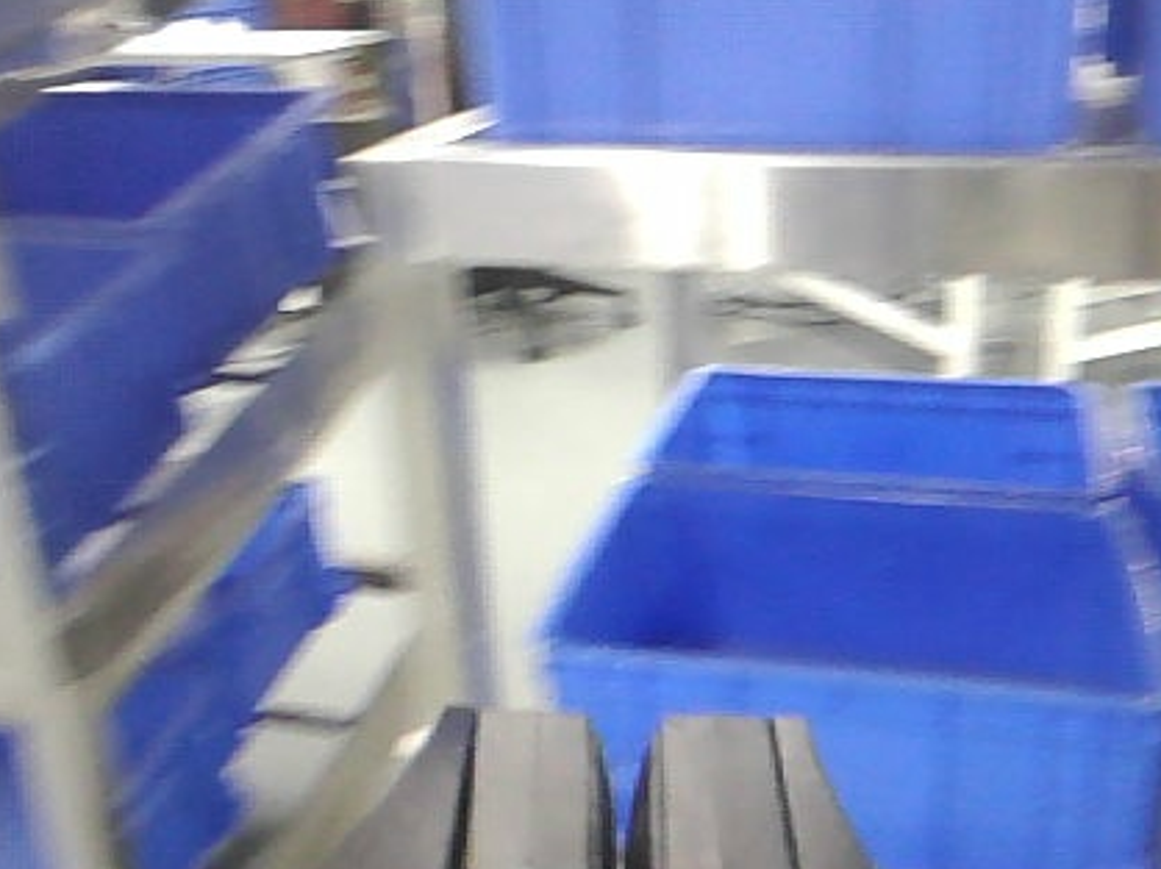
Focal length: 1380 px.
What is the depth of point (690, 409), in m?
1.365
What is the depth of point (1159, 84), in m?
0.638
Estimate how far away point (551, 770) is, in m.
0.104
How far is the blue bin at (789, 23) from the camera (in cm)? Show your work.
Physical span ≈ 31.4 cm
Edge pixels: (470, 23), (1073, 23)
Apparent span = 1073 - 470 = 603 px
Distance = focal length × physical span / apparent span = 1380 × 31.4 / 603 = 71.9 cm
